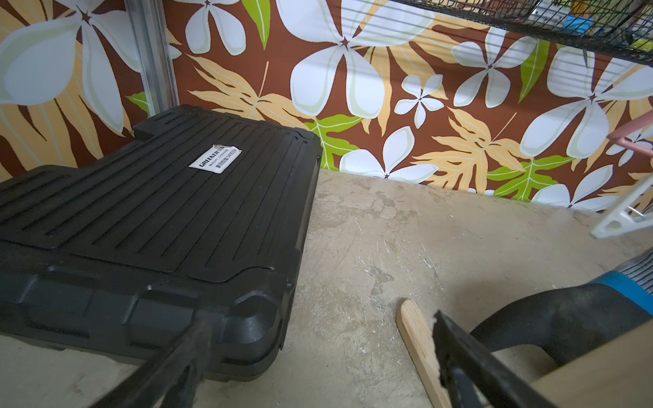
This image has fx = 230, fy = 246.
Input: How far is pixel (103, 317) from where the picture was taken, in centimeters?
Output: 14.2cm
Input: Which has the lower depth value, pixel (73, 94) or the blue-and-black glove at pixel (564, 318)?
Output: The blue-and-black glove at pixel (564, 318)
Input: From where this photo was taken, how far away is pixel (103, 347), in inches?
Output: 5.9in
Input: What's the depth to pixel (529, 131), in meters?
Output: 0.487m
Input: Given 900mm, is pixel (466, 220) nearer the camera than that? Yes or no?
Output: Yes
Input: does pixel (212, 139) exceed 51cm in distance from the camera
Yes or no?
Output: No
